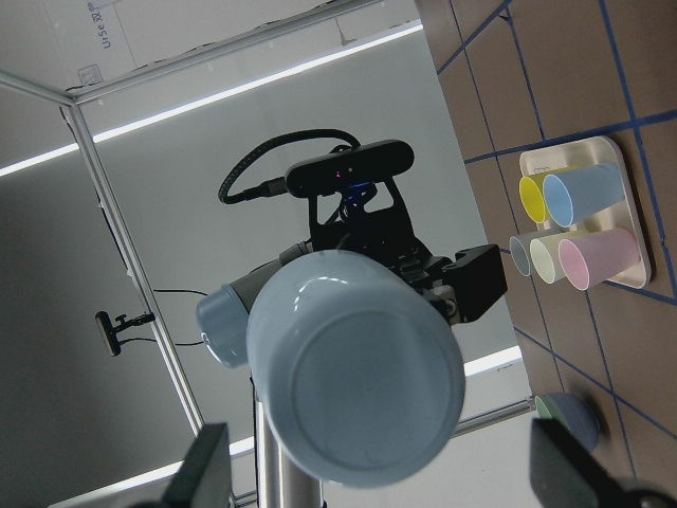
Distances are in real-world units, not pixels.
1. Checking: how far is the spot at x=636, y=158 from the spot at x=464, y=71?
55.1 cm
2. distance camera the spot at x=636, y=158
61.4 cm
3. Where along the depth axis is the spot at x=354, y=416, counting from the camera?
17.1 cm
4. What's the distance from my viewpoint to the spot at x=267, y=439?
54.4 cm
5. Based on this photo, what's the distance between the spot at x=354, y=416 and the spot at x=660, y=336?
69.2 cm
